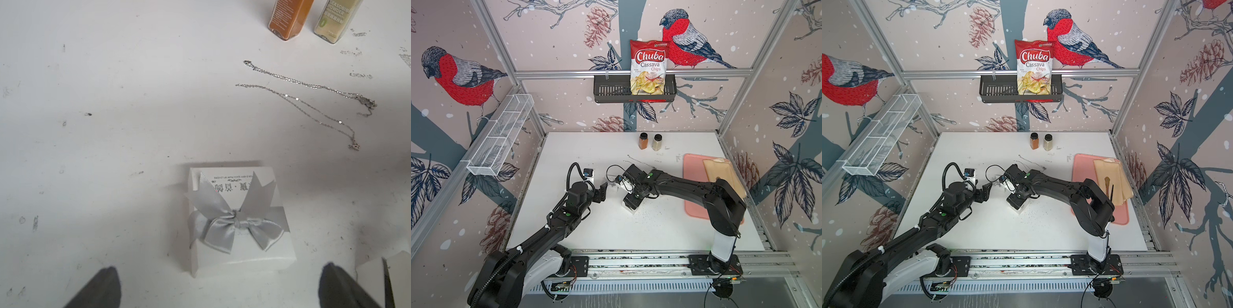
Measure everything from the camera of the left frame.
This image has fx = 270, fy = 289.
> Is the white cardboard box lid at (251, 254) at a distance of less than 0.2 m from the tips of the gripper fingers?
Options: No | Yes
Yes
